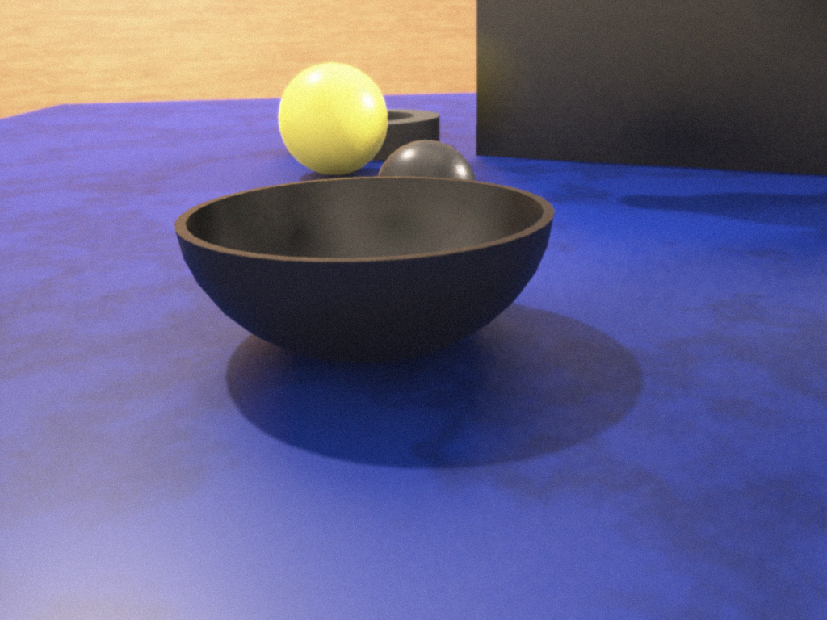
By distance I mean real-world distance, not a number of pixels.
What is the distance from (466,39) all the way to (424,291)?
3407 mm

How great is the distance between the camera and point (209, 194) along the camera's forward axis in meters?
0.45

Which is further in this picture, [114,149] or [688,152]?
[114,149]

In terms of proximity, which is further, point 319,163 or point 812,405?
point 319,163

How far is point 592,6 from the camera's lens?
1.623 ft

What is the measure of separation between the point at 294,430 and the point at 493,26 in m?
0.41

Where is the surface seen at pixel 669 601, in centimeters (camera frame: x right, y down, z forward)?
(4.1, 4.7, 12.7)

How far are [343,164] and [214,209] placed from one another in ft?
0.79

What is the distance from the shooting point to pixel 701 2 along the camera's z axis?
1.529ft

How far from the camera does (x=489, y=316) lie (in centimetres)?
20.8

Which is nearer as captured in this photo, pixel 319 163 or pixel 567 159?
pixel 319 163

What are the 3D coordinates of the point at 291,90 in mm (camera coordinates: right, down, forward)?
(-72, -130, 472)

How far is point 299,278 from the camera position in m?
0.18

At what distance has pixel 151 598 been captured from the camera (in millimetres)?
131

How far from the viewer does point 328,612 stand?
12.7 centimetres

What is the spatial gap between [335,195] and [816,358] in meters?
0.16

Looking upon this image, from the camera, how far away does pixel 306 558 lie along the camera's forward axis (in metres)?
0.14

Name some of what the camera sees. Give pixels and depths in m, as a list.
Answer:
- bowl [366, 290]: 0.182 m
